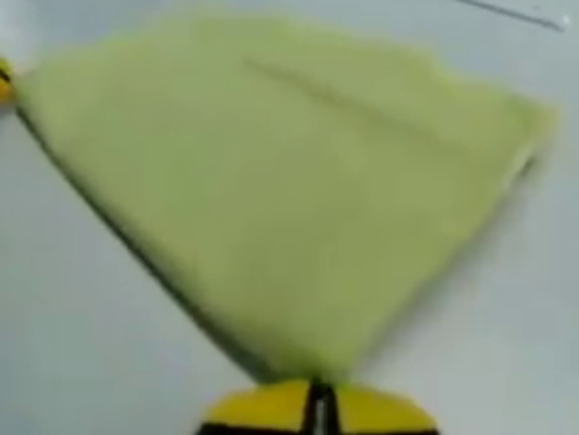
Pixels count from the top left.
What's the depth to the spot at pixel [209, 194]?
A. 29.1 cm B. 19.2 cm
B
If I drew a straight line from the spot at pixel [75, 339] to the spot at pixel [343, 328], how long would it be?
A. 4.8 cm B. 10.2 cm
B
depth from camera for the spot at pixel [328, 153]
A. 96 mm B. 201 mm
B
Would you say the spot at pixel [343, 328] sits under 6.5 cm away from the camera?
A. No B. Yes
A
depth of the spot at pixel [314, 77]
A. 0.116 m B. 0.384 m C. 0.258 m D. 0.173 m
C
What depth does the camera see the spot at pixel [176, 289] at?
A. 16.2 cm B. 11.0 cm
A
